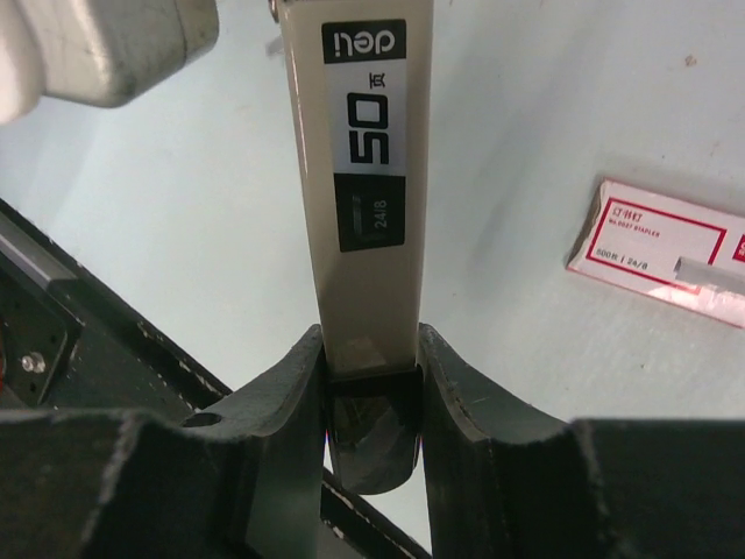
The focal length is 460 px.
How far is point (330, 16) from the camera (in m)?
0.07
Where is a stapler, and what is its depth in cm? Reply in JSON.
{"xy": [363, 140], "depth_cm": 8.6}
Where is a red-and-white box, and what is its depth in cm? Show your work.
Location: (658, 242)
Edges: (655, 298), (687, 202)
Size in the image = sqrt((687 - 655)^2 + (298 - 202)^2) = 101 px
Actual size: about 4.0 cm
Depth = focal length * actual size / size in the image = 460 * 4.0 / 101 = 18.2 cm
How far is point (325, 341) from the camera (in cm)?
11.3
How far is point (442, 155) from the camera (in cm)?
21.0
